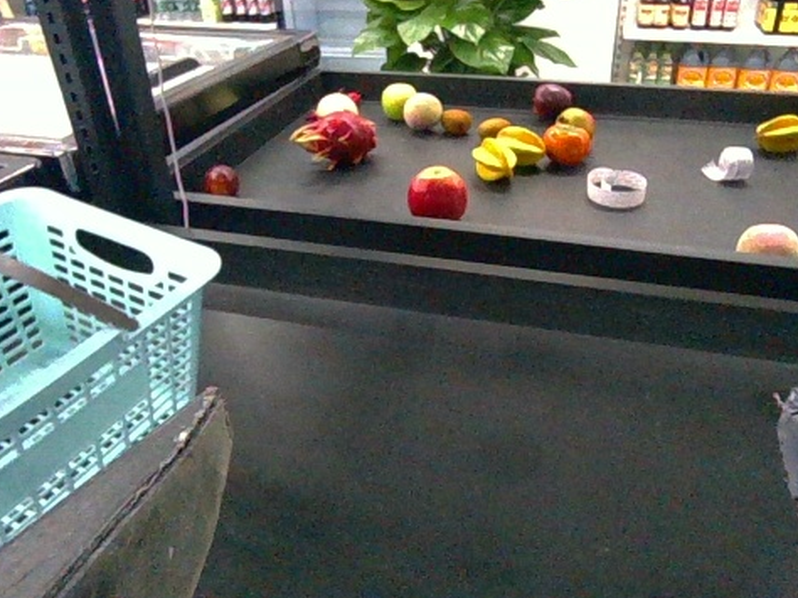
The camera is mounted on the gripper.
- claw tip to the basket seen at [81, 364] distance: 0.422 m
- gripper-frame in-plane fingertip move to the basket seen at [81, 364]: left: 0.243 m, then down: 0.215 m
